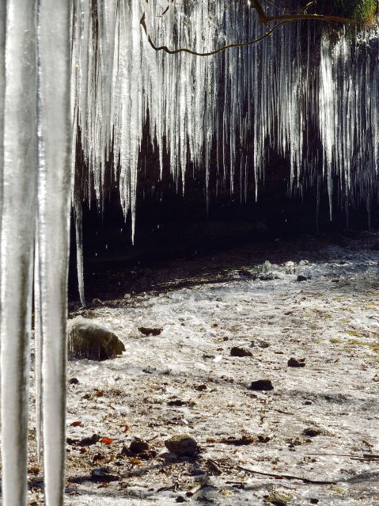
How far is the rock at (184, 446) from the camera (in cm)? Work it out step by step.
Edge pixels: (164, 446), (200, 447)
Real size ~ 20.7 cm
Apparent size = sqrt((200 - 164)**2 + (447 - 446)**2) = 36 px
Focal length ~ 730 px
Distance = focal length * real size / apparent size = 730 * 20.7 / 36 = 419.8 cm
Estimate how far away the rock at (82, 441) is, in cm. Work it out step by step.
Edge pixels: (67, 443), (101, 437)
Real size ~ 20.9 cm
Apparent size = sqrt((101 - 67)**2 + (443 - 437)**2) = 35 px
Distance = focal length * real size / apparent size = 730 * 20.9 / 35 = 435.9 cm
